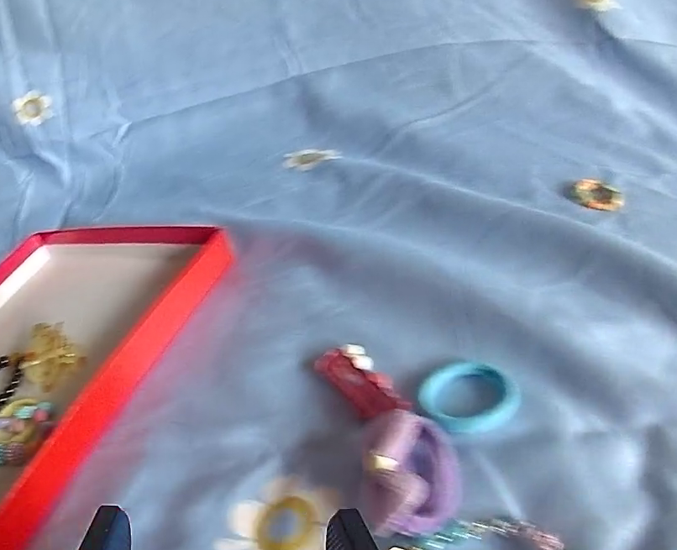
Could you check if the red clip located at (359, 381) is closer to the camera than 0.3 metres?
Answer: yes
Report the depth value at the point at (311, 65). Measure in meters. Just the number.
Answer: 0.469
Which has the larger distance to the camera, the red-rimmed tray located at (146, 347) or the flowered blue bedspread located at (380, 103)?
Answer: flowered blue bedspread
Length of the straight line joining the red clip located at (359, 381) and the flowered blue bedspread located at (380, 103)? Measure in meters. Just the number.
Answer: 0.291
So which is further, the point at (113, 63) or the point at (67, 453)?
Answer: point at (113, 63)
Depth-wise, which is further back, the point at (664, 460) or the point at (335, 407)?
Answer: point at (335, 407)
How far into the scene is the point at (380, 25), counting from the camera? Measure in meters. Just the number.
Answer: 0.455
